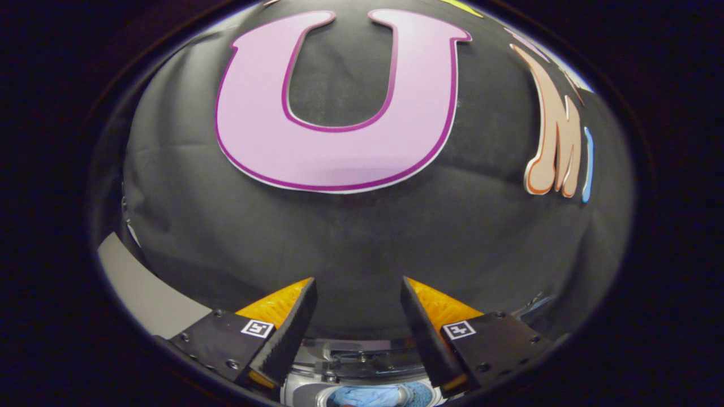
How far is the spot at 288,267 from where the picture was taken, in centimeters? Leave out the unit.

21.2

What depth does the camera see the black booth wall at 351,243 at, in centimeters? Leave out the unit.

19.9

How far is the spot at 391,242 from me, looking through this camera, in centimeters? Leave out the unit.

20.0

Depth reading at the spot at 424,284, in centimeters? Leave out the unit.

23.5

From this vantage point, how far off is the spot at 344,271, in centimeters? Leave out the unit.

21.6

